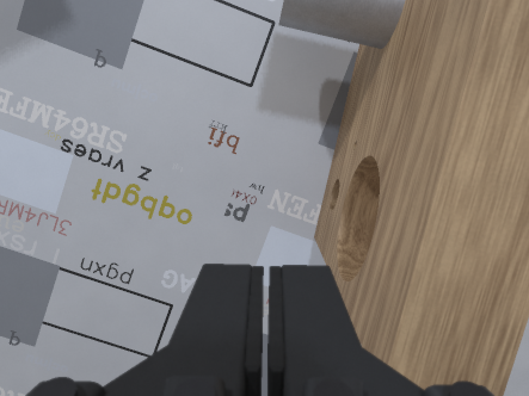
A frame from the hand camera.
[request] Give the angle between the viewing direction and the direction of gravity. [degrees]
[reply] 11°.
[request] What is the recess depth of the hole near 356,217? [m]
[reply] 0.015 m.
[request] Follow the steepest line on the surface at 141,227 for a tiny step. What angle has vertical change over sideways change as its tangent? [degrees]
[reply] 0°.
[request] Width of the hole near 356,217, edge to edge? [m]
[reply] 0.051 m.
